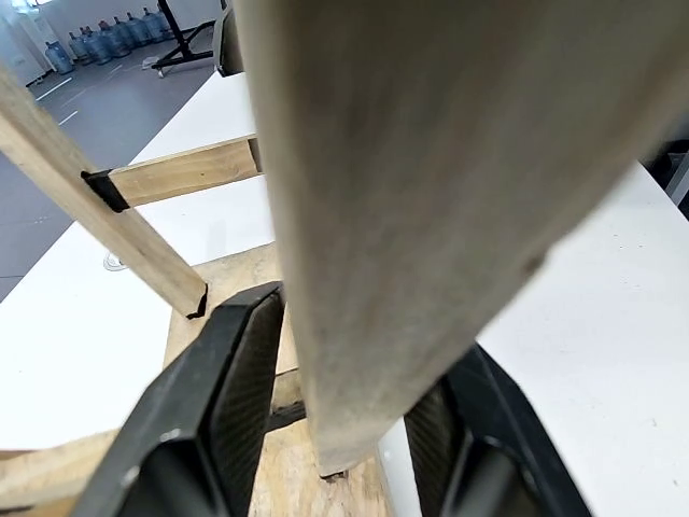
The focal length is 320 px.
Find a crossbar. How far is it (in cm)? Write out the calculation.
Pixel: (178, 173)
Edges: (181, 152), (191, 192)
Size in pixels = √((191 - 181)² + (192 - 152)²) = 41 px
Actual size ≈ 2.3 cm
Depth = focal length · actual size / size in pixels = 320 · 2.3 / 41 = 18.0 cm
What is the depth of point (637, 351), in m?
0.221
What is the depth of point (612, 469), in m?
0.181
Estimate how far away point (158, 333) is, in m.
0.308
